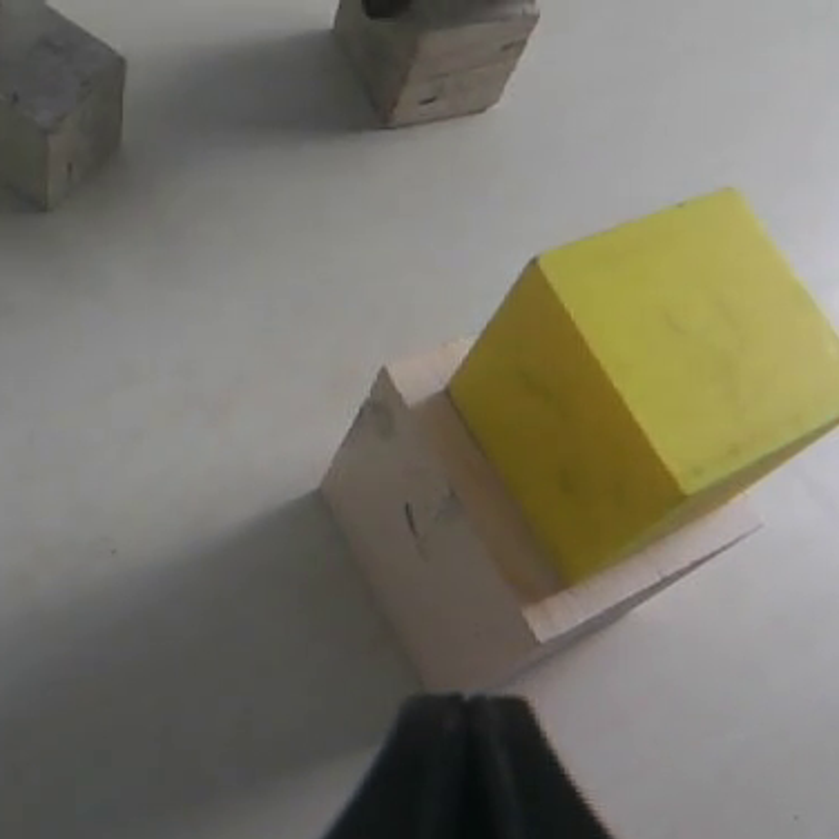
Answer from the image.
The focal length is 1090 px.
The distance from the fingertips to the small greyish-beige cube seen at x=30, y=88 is 284 millimeters.
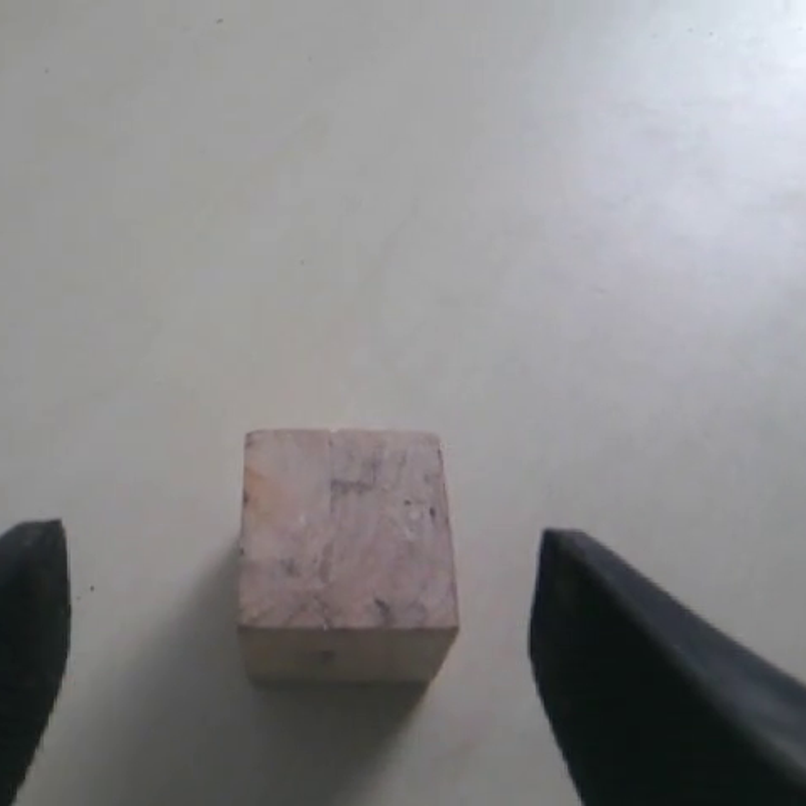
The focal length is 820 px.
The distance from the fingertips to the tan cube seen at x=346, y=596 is 28 millimeters.
